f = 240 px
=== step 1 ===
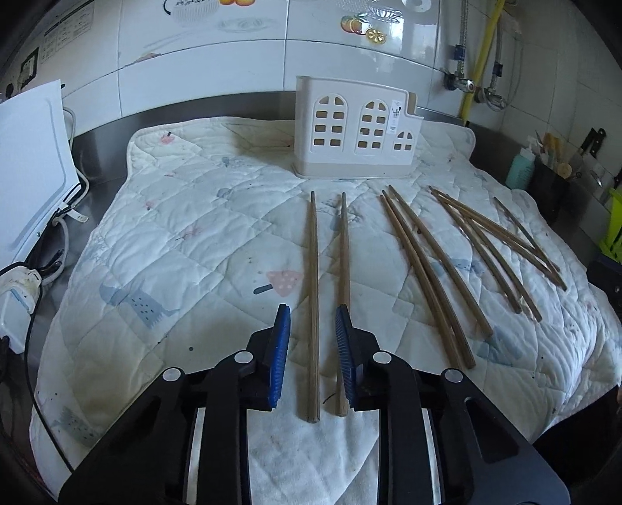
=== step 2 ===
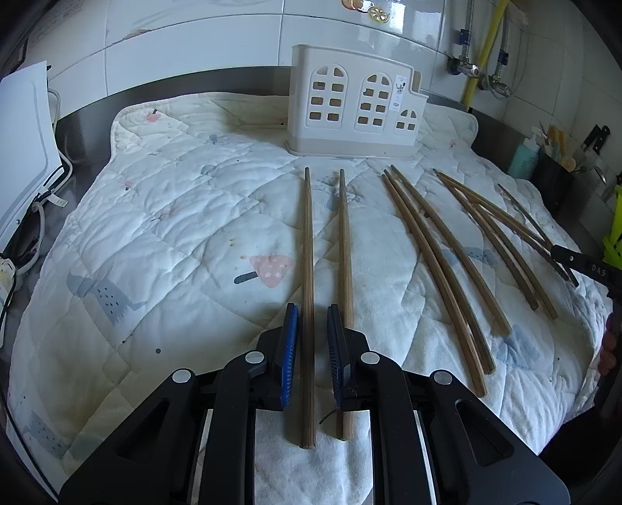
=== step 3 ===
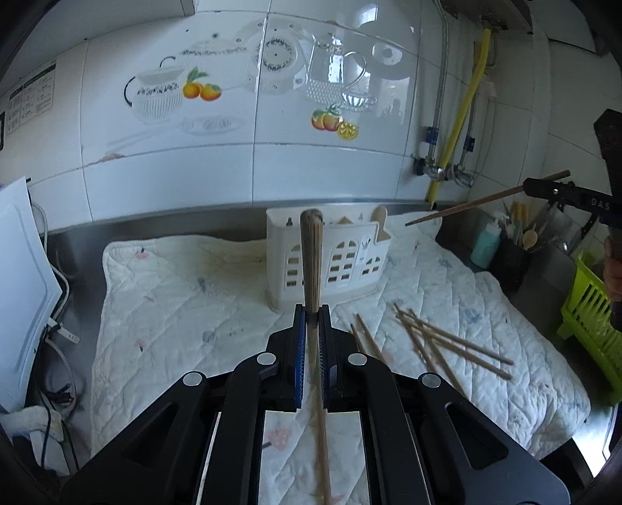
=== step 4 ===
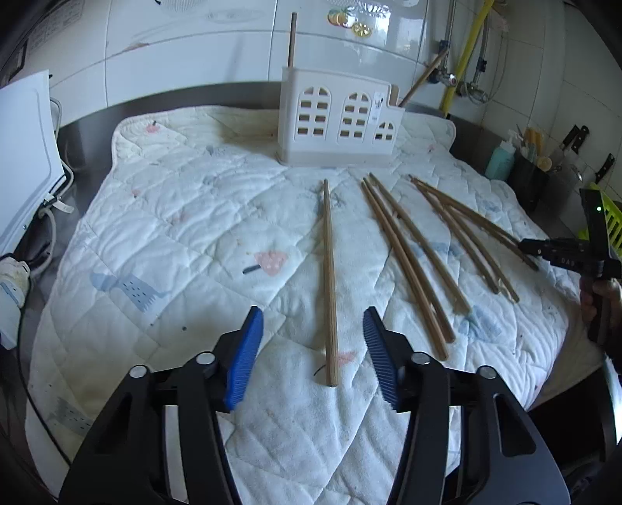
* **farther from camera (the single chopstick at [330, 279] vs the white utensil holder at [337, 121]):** the white utensil holder
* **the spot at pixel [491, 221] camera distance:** 30.0 cm
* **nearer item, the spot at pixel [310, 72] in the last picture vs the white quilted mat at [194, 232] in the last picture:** the white quilted mat at [194, 232] in the last picture
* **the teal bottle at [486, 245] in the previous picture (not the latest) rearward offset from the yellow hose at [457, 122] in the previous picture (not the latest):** 8.7 cm
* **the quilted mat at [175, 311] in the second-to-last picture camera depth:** 31.7 cm
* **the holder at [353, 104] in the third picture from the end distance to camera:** 25.0 cm
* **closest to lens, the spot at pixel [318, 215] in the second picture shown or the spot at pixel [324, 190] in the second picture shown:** the spot at pixel [318, 215] in the second picture shown
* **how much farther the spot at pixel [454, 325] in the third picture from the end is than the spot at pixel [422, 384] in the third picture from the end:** 6.4 cm
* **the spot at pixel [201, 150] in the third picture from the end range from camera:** 28.1 cm
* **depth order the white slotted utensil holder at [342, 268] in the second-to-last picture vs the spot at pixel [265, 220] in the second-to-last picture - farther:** the spot at pixel [265, 220] in the second-to-last picture
